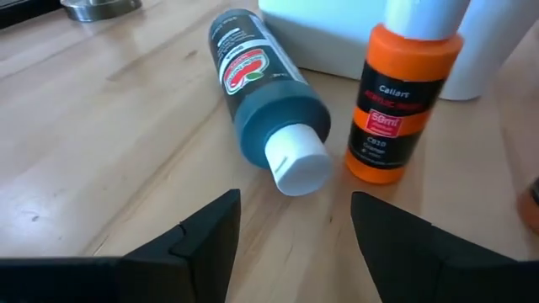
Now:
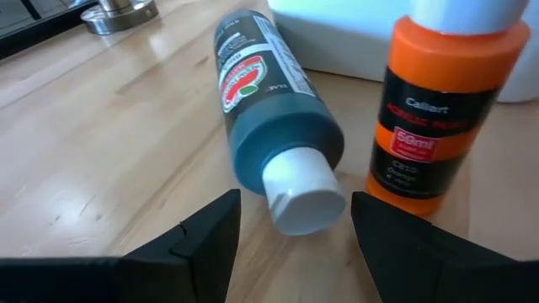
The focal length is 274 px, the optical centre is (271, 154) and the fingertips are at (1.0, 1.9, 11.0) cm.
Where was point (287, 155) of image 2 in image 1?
[286, 130]
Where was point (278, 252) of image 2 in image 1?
[273, 212]
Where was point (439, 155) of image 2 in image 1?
[402, 131]
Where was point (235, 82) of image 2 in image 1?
[240, 69]
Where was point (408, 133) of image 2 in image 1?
[379, 113]
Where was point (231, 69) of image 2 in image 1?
[234, 58]
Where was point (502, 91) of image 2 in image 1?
[446, 83]
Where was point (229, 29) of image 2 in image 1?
[227, 24]
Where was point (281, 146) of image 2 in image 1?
[282, 122]
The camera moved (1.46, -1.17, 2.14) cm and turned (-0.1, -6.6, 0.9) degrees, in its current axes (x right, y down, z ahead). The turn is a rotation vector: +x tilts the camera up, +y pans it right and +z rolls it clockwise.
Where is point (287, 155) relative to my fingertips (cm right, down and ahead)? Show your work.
Same point in image 1: (286, 130)
Lens distortion: small
Corrected for the turn = (286, 130) rotated by (0.1, 6.6, -0.9) degrees = (318, 129)
Parallax in x = 318 − 287 = 31 px
Pixels from centre = 318 − 271 = 47 px
Depth = (focal length × move right − pixels from centre × move ahead) / parallax = (274 × 1.46 − 47 × 2.14) / 31 = (400.04 − 100.58) / 31 = 299.46 / 31 = 9.7 cm
Right of the camera = (x − centre x) × depth / focal length = (287 − 271) × 9.7 / 274 = 0.6 cm
Down from the camera = (y − centre y) × depth / focal length = (155 − 154) × 9.7 / 274 = 0.0 cm
Offset = (right, down, depth) − fingertips = (0.6, 0.0, 9.7) − (1.0, 1.9, 11.0) = (-0.4, -1.9, -1.3) cm
Would the fingertips close on that exact spot? no
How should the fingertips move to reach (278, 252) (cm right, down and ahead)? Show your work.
Same point in image 1: (273, 212)
Lens distortion: small
Corrected for the turn = (273, 212) rotated by (0.1, 6.6, -0.9) degrees = (306, 212)
Parallax in y = 212 − 252 = -40 px
Pixels from centre = 212 − 154 = 58 px
Depth = (focal length × move down − pixels from centre × move ahead) / parallax = (274 × (-1.17) − 58 × 2.14) / (-40) = (-320.58 − 124.12) / (-40) = -444.7 / (-40) = 11.1 cm
Right of the camera = (x − centre x) × depth / focal length = (278 − 271) × 11.1 / 274 = 0.3 cm
Down from the camera = (y − centre y) × depth / focal length = (252 − 154) × 11.1 / 274 = 4.0 cm
Offset = (right, down, depth) − fingertips = (0.3, 4.0, 11.1) − (1.0, 1.9, 11.0) = (-0.7, 2.1, 0.1) cm
Would the fingertips close on that exact spot? no
